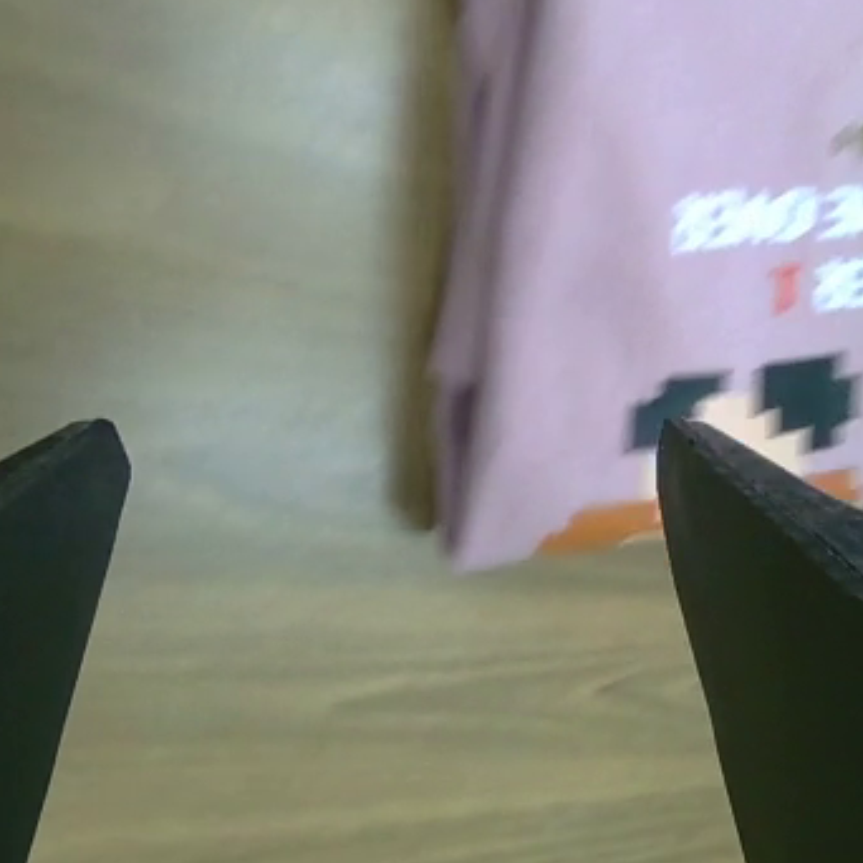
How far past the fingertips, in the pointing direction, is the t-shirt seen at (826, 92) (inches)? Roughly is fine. Looks like 5 in.
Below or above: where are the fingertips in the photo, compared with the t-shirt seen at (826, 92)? In the photo, the fingertips are below the t-shirt seen at (826, 92).
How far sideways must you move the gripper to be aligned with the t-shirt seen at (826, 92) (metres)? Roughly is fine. Approximately 0.11 m right.
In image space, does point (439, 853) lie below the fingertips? Yes.
